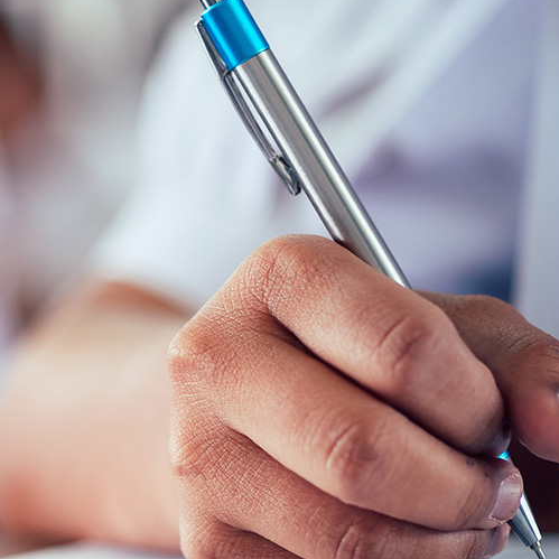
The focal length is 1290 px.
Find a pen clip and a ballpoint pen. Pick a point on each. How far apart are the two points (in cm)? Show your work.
Pen clip: pixel (249, 113), depth ≈ 26.9 cm
Ballpoint pen: pixel (298, 147), depth ≈ 25.5 cm
Offset across the image ≈ 1.4 cm
Depth offset = 26.9 - 25.5 = 1.4 cm
Straight-line distance = √(offset across the image² + depth offset²) = √(1.4² + 1.4²) = 2.0 cm
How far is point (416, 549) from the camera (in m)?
0.240
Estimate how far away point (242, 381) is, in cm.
23.7
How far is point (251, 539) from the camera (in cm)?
25.7
